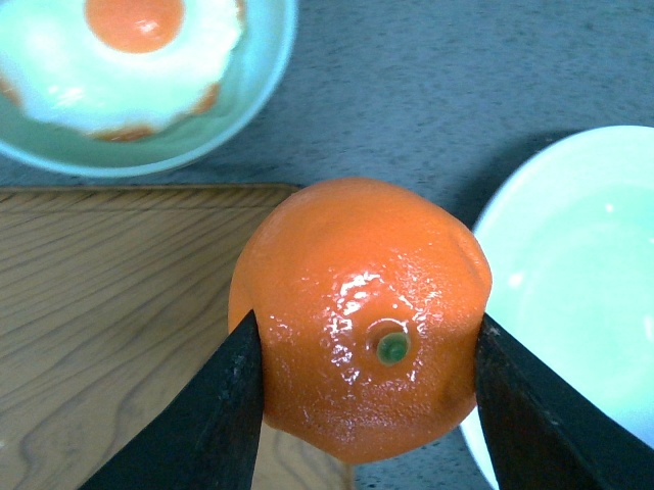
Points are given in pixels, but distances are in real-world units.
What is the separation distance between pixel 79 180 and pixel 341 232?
0.152m

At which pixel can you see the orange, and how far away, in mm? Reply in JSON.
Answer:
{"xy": [363, 312], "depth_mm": 87}

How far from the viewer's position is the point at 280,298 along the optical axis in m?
0.089

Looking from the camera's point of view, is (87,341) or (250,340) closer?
(250,340)

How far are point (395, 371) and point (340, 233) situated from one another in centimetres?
3.2

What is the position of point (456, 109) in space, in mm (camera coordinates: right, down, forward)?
(74, -80, 231)

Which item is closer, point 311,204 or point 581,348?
point 311,204

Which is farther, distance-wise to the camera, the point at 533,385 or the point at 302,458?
the point at 302,458

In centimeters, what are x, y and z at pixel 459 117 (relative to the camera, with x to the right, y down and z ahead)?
(7.6, -7.6, 23.1)

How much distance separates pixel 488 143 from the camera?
0.765ft

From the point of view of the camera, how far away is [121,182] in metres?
0.188

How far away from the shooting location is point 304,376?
0.088m

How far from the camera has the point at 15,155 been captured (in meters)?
0.133

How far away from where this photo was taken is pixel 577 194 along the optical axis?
0.212 metres

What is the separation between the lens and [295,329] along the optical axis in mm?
88

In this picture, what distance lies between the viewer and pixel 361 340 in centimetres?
8.7

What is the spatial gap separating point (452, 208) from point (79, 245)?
7.26 inches

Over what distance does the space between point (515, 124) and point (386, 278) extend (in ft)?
0.643
